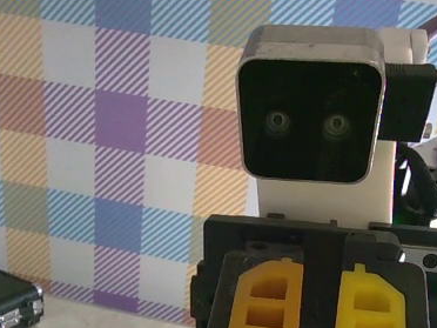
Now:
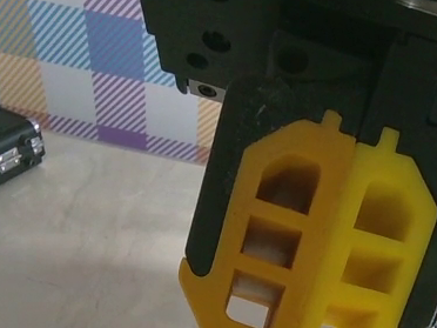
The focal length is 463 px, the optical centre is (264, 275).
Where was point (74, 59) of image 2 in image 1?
[80, 235]
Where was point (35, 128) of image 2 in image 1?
[39, 292]
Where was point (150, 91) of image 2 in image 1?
[145, 261]
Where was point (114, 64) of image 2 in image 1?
[115, 239]
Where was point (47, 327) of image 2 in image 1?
out of view
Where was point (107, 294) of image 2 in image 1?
out of view
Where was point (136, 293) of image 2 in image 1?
out of view
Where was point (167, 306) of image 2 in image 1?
out of view
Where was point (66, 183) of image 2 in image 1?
out of view
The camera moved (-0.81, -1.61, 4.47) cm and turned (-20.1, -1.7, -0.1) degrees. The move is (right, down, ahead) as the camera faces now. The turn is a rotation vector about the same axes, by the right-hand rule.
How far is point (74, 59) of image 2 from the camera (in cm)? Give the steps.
Match in image 1: (80, 235)
Lens distortion: small
Without the rotation = (80, 235) rotated by (20.1, 1.7, 0.1) degrees = (79, 60)
Disparity in x = 79 - 74 = 5 px, too small to triangulate
Depth ≈ 71.6 cm
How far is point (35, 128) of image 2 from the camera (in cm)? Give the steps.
Match in image 1: (39, 292)
Lens distortion: small
Without the rotation = (39, 292) rotated by (20.1, 1.7, 0.1) degrees = (45, 125)
Disparity in x = 45 - 35 = 10 px
Pixels from centre = 45 - 264 = -219 px
Depth = (focal length · move right - pixels from centre · move ahead) / disparity = (463 · (-0.81) - (-219) · 4.47) / 10 = (-375.03 - (-978.93)) / 10 = 603.9 / 10 = 60.4 cm
